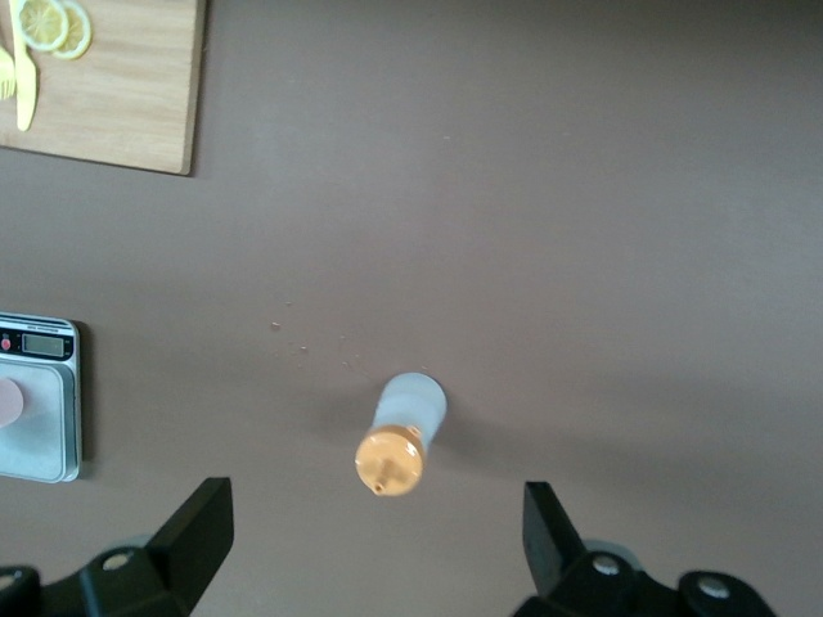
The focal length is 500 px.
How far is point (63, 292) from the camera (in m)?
0.594
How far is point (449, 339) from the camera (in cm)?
53.1
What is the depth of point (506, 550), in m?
0.554
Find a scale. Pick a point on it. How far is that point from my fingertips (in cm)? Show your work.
Where the fingertips would meet: pixel (381, 491), depth ~ 16.4 cm
Scale: pixel (39, 346), depth ~ 58.5 cm
Ahead = object depth - fingertip depth = 58.5 - 16.4 = 42.1 cm
Right of the fingertips ~ -43.5 cm
Down from the fingertips ~ -1.7 cm
Total distance = sqrt(ahead**2 + right**2 + down**2) = sqrt(42.1**2 + (-43.5)**2 + (-1.7)**2) = 60.6 cm
